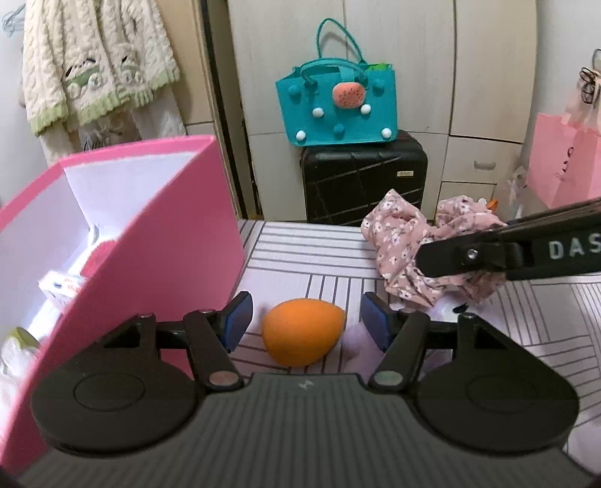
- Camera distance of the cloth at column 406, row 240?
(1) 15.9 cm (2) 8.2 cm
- 1
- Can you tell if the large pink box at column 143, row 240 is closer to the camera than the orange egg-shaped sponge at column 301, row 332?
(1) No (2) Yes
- 2
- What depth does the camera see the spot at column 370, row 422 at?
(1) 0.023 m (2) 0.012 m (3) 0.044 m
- 3
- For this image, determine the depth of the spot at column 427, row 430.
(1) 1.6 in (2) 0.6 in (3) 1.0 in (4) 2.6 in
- 1
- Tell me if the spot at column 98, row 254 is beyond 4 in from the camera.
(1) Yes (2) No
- 1
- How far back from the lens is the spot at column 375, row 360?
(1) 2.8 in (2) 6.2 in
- 2
